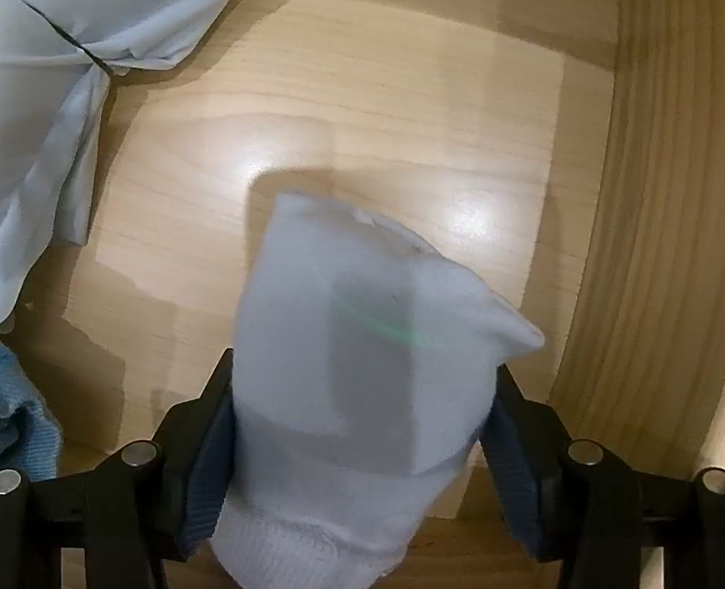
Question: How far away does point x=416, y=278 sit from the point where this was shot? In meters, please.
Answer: ~0.093 m

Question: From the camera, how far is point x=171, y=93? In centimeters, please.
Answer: ~13.0 cm

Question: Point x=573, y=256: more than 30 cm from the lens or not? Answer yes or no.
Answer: no

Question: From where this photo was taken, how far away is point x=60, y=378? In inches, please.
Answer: ~5.6 in

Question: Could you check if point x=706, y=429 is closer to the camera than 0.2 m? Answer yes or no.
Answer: yes

